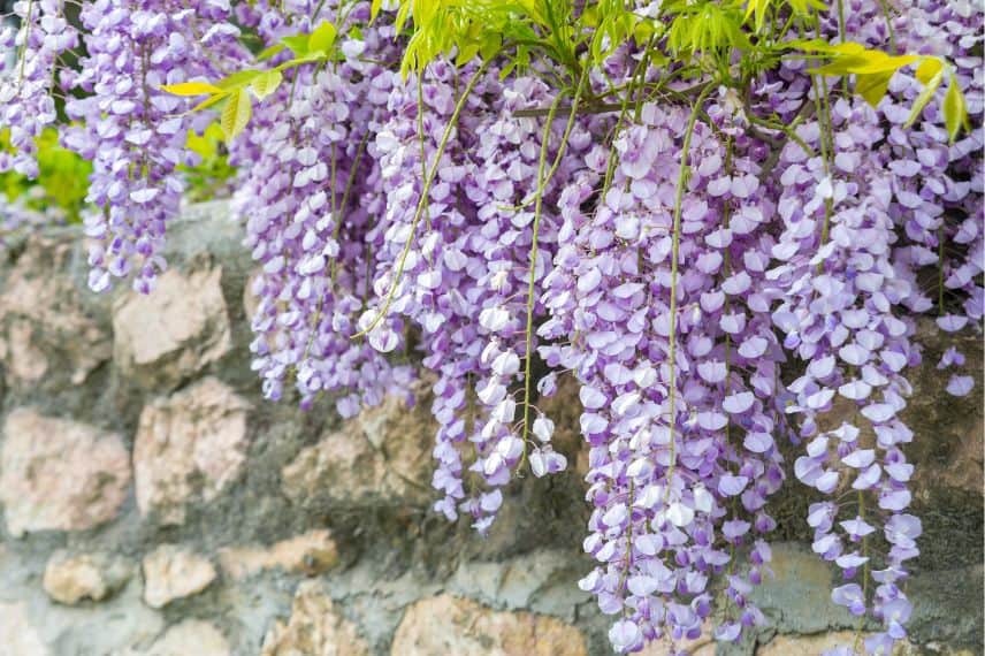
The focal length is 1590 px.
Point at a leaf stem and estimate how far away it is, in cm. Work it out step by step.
Pixel: (674, 279)
Edge pixels: (664, 500), (705, 85)
Span in pixels = sqrt((705 - 664)^2 + (500 - 85)^2) = 417 px
Physical span ≈ 30.4 cm
Distance from the camera = focal length * physical span / span in pixels = 1590 * 30.4 / 417 = 115.9 cm
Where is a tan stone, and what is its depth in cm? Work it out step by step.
Pixel: (366, 459)
Edge pixels: (283, 486), (433, 439)
Span in pixels = sqrt((433 - 283)^2 + (486 - 439)^2) = 157 px
Physical span ≈ 16.3 cm
Distance from the camera = focal length * physical span / span in pixels = 1590 * 16.3 / 157 = 165.1 cm
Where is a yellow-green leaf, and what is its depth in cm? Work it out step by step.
Pixel: (954, 108)
Edge pixels: (952, 73), (953, 142)
Span in pixels = sqrt((953 - 952)^2 + (142 - 73)^2) = 69 px
Physical span ≈ 4.6 cm
Distance from the camera = focal length * physical span / span in pixels = 1590 * 4.6 / 69 = 106.0 cm
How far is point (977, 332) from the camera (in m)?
1.30
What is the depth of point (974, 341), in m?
1.31
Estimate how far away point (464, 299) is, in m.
1.33
